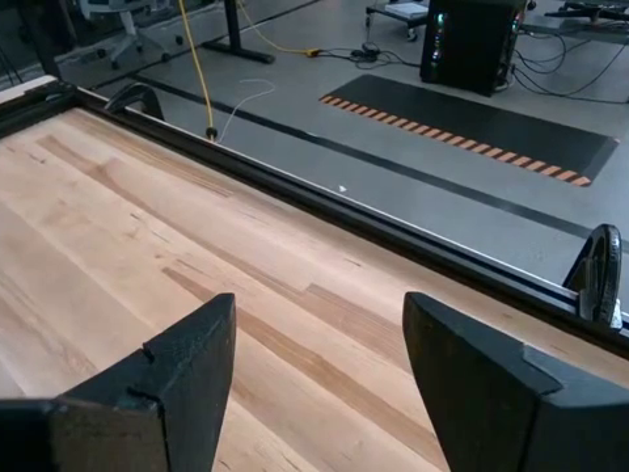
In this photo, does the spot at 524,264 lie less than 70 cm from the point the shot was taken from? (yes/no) no
